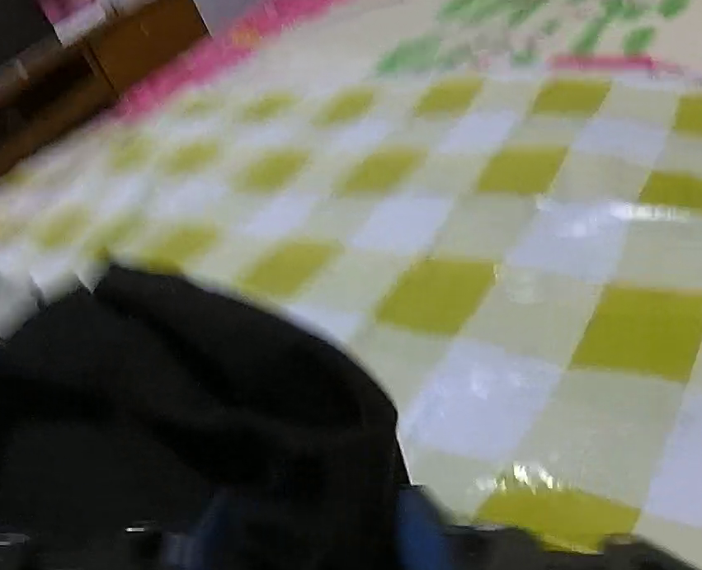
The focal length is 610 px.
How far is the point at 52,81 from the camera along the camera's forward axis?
1392 mm

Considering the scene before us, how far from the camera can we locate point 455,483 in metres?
0.212

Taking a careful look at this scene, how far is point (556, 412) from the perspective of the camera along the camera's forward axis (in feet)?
0.721

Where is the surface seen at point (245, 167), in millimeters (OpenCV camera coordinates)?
(-87, -99, 512)

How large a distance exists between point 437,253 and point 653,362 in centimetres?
13.5

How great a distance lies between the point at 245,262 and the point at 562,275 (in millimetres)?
194

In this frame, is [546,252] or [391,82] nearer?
[546,252]

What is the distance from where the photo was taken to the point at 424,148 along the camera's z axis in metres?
0.431

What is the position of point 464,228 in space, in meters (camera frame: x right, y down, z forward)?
(0.061, -0.031, 0.335)

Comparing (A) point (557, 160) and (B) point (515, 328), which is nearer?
(B) point (515, 328)

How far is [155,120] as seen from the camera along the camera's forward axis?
2.512 ft

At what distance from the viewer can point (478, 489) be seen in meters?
0.206

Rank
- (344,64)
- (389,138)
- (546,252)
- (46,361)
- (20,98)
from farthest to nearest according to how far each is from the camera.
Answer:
(20,98) → (344,64) → (389,138) → (546,252) → (46,361)

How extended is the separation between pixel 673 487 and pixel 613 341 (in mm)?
73

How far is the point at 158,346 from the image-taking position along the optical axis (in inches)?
8.51

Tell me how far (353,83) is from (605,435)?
0.484 metres

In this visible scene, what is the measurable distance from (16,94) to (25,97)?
43 mm

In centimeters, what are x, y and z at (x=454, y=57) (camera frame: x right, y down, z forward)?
(10.1, -22.2, 57.7)

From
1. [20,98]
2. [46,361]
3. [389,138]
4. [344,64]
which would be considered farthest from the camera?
[20,98]

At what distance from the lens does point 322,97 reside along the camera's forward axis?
1.976 feet

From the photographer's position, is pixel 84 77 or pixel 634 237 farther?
pixel 84 77

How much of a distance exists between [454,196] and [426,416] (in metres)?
0.164

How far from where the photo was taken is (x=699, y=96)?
0.376 meters
